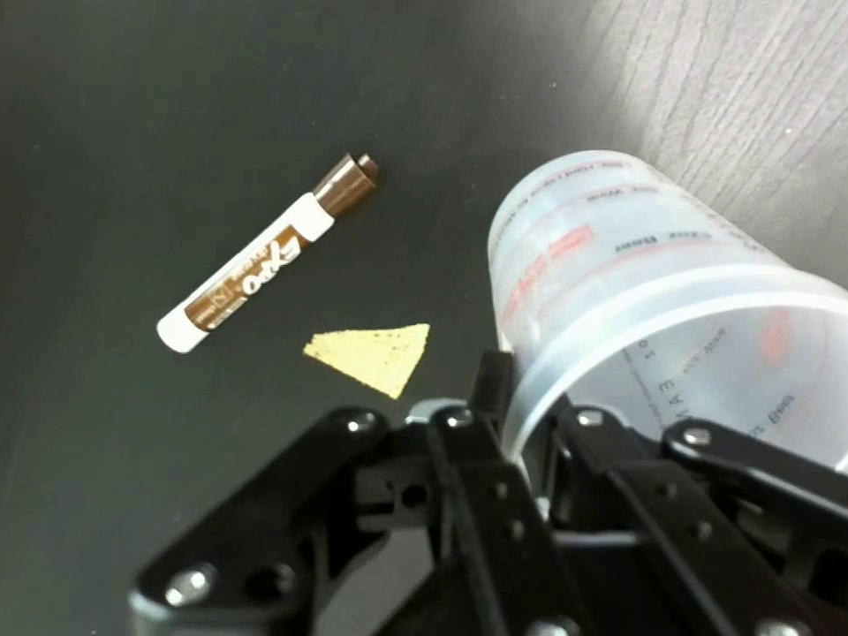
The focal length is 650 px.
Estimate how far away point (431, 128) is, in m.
0.27
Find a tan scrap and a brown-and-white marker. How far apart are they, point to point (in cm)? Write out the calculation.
Tan scrap: pixel (373, 356), depth ≈ 30.0 cm
Brown-and-white marker: pixel (247, 266), depth ≈ 28.1 cm
Difference across the image ≈ 6.7 cm
Depth difference = 30.0 − 28.1 = 1.9 cm
Distance = √(difference across the image² + depth difference²) = √(6.7² + 1.9²) = 7.0 cm
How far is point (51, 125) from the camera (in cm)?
28.8
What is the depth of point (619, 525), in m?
0.10
